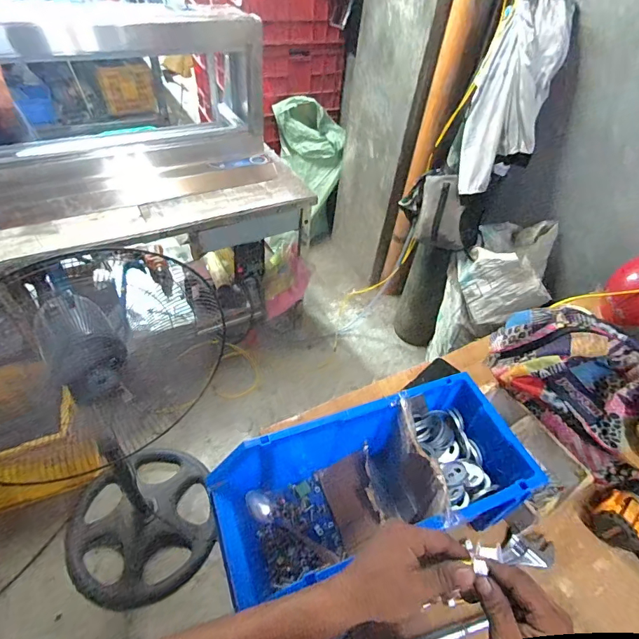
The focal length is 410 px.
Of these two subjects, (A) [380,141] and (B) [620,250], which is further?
(A) [380,141]

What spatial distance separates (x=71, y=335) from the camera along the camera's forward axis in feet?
2.480

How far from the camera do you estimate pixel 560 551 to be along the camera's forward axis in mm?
671

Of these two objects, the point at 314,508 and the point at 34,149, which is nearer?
the point at 314,508

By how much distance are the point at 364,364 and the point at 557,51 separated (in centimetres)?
134.5

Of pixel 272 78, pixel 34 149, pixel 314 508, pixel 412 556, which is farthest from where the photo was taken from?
pixel 272 78

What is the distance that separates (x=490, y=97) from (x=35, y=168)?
1.452 m

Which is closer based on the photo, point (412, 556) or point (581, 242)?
point (412, 556)

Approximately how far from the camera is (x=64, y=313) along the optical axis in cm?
75.0

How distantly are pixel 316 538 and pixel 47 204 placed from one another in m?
1.255

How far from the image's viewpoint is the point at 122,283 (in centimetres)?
175.5

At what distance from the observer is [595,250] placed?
4.432 feet

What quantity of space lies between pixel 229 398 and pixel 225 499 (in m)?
1.270

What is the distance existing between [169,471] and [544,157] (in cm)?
173.2

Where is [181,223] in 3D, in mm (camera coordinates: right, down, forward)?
(-462, -319, 1354)

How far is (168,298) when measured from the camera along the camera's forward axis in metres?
1.781

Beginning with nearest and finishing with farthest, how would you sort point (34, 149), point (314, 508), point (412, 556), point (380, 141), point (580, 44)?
point (412, 556), point (314, 508), point (580, 44), point (34, 149), point (380, 141)

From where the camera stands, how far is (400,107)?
5.540 ft

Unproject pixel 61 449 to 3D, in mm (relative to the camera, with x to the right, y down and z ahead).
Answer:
(-900, 453, 1413)

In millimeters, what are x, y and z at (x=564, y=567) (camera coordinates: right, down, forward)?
(398, 404, 659)

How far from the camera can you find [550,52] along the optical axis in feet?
3.743

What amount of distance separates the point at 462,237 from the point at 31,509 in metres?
1.736

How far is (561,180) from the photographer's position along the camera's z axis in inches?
53.75
